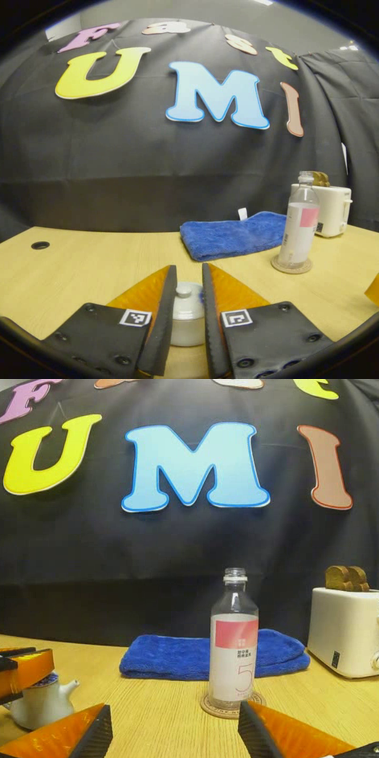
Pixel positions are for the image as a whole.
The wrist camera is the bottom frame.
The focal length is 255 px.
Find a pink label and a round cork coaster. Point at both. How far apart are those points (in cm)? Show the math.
Pink label: pixel (233, 639), depth: about 27.1 cm
Round cork coaster: pixel (221, 712), depth: about 27.9 cm
Difference in the image plane: about 10.7 cm
Depth difference = 27.9 - 27.1 = 0.8 cm
Distance = sqrt(difference in the image plane^2 + depth difference^2) = sqrt(10.7^2 + 0.8^2) = 10.7 cm
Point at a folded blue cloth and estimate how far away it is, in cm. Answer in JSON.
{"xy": [186, 656], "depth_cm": 43.4}
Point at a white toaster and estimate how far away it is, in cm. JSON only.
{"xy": [356, 632], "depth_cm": 31.4}
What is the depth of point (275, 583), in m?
0.537
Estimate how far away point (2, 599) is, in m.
0.608
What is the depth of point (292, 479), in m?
0.522
